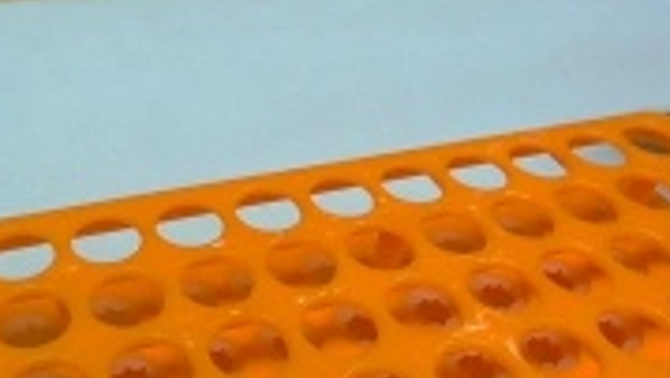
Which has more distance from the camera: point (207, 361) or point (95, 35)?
Point (95, 35), by depth.
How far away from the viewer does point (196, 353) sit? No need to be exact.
It's 18cm away.
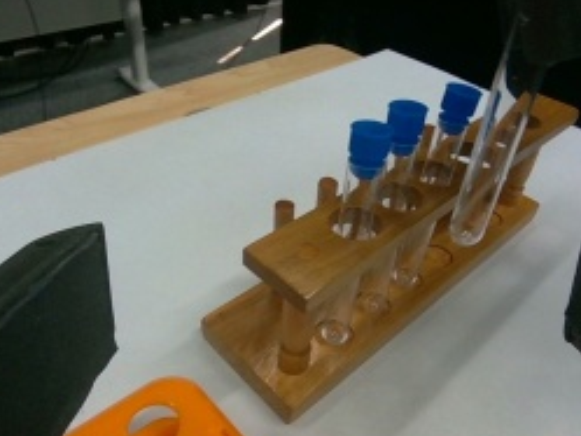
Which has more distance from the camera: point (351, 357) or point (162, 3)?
Point (162, 3), by depth.
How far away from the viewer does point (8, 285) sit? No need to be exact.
It's 7cm away.
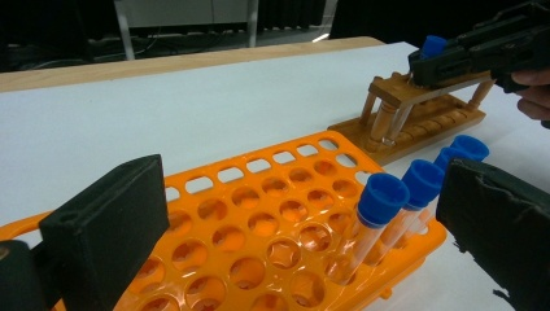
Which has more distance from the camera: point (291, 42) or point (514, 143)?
Point (291, 42), by depth.
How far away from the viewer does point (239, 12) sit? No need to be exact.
It's 176cm away.
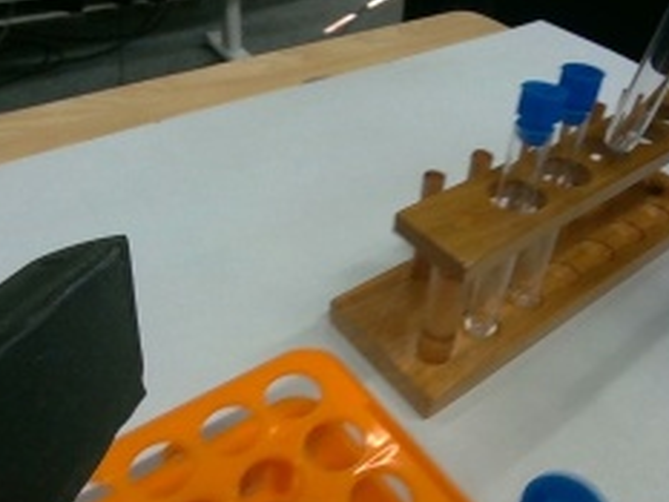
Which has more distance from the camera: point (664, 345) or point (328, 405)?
Point (664, 345), by depth.
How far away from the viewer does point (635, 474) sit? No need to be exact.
It's 24cm away.
